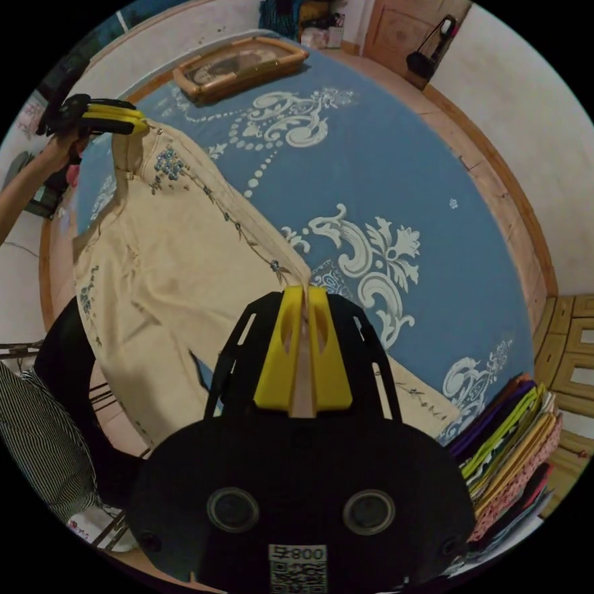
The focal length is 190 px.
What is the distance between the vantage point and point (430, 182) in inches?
12.16

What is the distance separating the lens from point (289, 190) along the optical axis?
31.5 cm

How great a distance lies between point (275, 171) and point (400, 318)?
361mm

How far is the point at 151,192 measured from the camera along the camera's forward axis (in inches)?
12.28

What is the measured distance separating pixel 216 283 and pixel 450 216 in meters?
0.50

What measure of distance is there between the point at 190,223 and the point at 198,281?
12.0cm

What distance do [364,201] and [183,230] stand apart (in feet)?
1.15

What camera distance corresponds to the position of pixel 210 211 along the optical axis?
0.32 metres

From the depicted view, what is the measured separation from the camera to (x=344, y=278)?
1.015 ft

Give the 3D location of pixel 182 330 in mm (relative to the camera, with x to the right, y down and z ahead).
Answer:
(-202, 60, 297)

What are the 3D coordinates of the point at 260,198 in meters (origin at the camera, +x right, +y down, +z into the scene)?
(-0.068, -0.179, 0.316)

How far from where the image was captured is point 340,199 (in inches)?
12.32

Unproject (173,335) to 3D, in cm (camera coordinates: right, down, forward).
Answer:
(-22.2, 6.9, 29.5)

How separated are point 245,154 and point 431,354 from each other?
551 mm

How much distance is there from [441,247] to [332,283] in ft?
0.80

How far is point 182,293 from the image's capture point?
0.31 metres

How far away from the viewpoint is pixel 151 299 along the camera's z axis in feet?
0.96

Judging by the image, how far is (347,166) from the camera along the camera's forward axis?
31.4 cm
